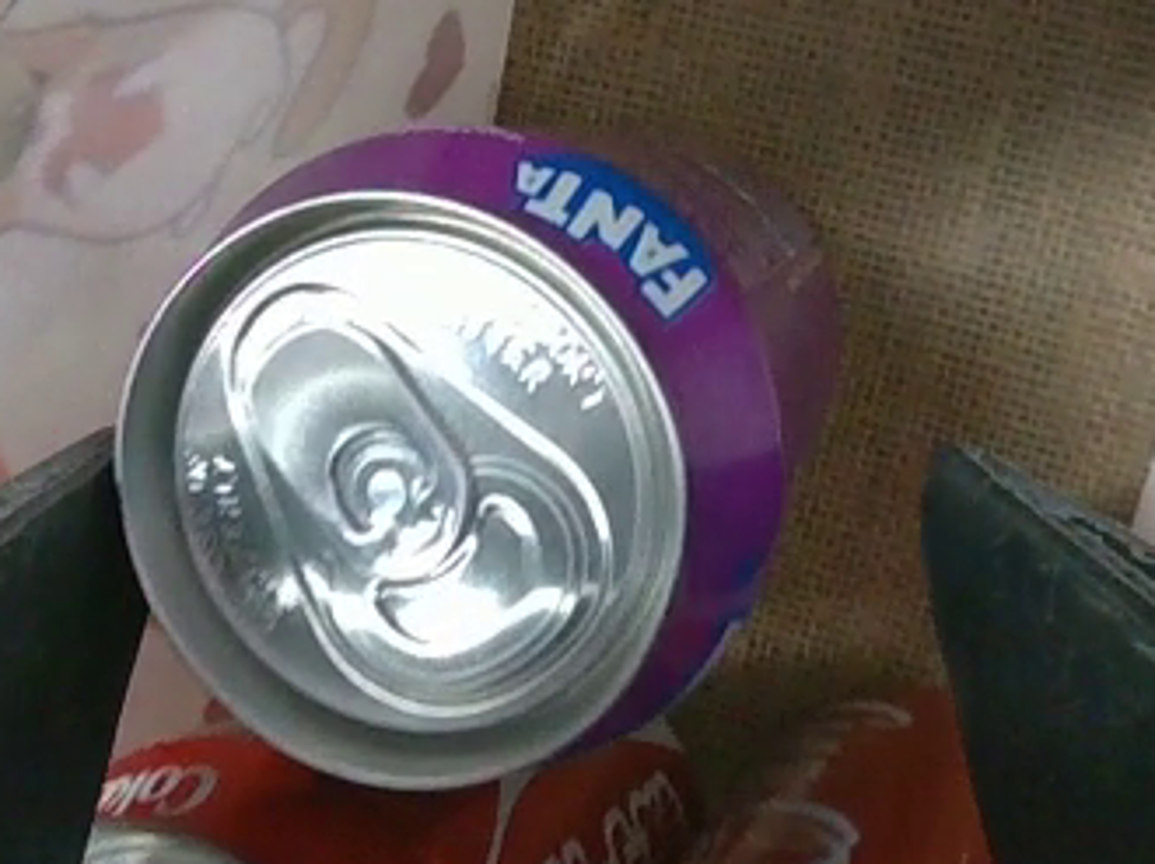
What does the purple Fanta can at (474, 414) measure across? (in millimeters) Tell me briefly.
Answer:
Edge to edge, the purple Fanta can at (474, 414) spans 59 mm.
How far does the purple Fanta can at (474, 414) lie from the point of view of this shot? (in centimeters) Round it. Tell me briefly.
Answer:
Looking through the camera, the purple Fanta can at (474, 414) is about 12 cm away.
